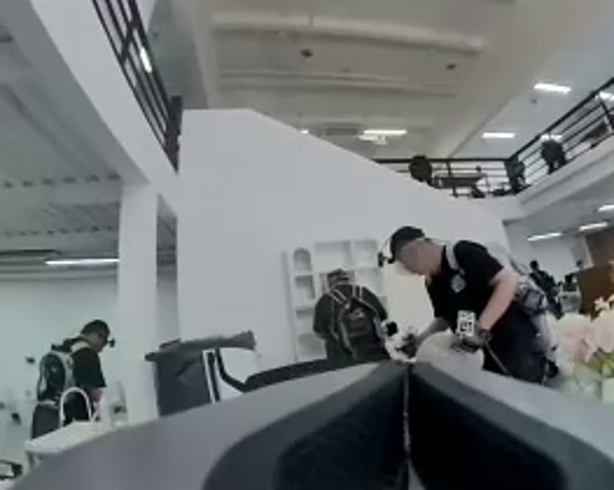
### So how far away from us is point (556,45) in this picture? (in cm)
It's roughly 494.3 cm from the lens.

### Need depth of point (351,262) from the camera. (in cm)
Its depth is about 398.8 cm.

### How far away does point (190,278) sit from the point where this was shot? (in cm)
Its depth is about 393.9 cm.

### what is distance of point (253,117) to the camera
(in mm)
I'd say 4401 mm.

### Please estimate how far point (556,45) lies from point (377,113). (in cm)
The distance is about 508.9 cm.

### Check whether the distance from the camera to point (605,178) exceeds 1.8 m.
yes

